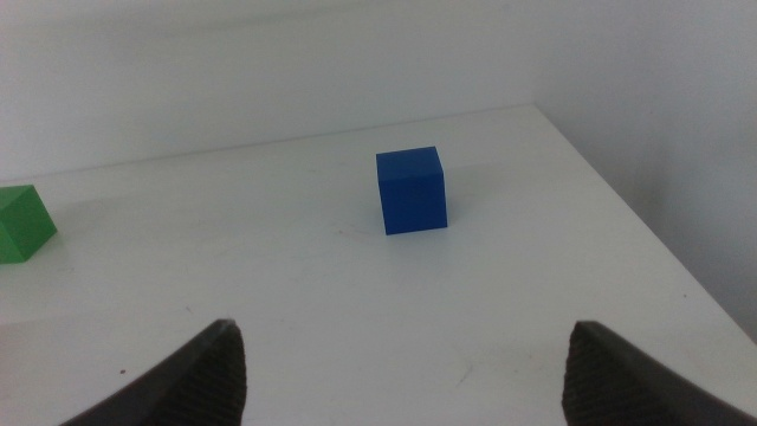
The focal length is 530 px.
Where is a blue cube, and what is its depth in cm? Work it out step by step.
Pixel: (411, 173)
Edge pixels: (407, 150), (417, 230)
Size in pixels = sqrt((417 - 407)^2 + (230 - 150)^2) = 81 px
Real size: about 6.7 cm
Distance from the camera = focal length * real size / size in pixels = 530 * 6.7 / 81 = 43.8 cm
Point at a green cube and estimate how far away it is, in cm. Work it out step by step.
Pixel: (27, 228)
Edge pixels: (28, 185), (28, 257)
Size in pixels = 257 - 185 = 72 px
Real size: about 6.6 cm
Distance from the camera = focal length * real size / size in pixels = 530 * 6.6 / 72 = 48.6 cm
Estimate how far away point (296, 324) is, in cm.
35.9
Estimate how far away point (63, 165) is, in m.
0.645
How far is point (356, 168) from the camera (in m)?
0.556
